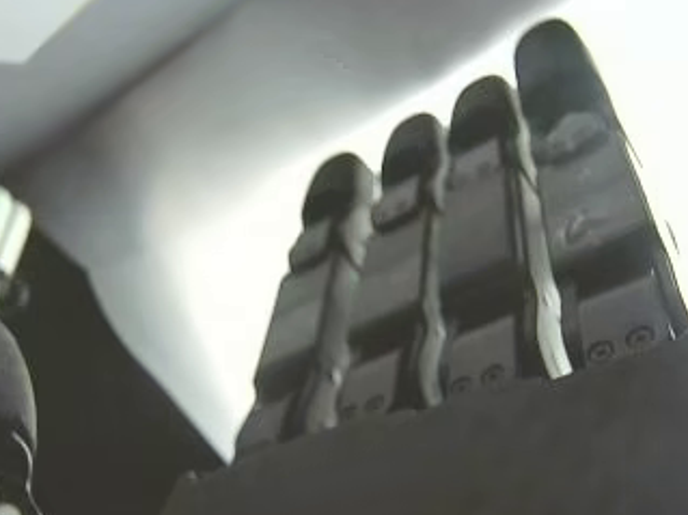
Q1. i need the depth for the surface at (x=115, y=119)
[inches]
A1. The depth is 20.4 inches.

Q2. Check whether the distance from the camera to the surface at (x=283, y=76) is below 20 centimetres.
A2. no

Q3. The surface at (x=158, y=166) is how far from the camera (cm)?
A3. The camera is 51.4 centimetres from the surface at (x=158, y=166).

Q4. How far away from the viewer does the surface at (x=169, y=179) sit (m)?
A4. Looks like 0.514 metres.

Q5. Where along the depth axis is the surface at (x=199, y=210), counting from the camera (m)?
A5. Approximately 0.512 metres.

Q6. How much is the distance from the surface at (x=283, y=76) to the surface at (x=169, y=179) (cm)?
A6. The distance is about 11.7 centimetres.

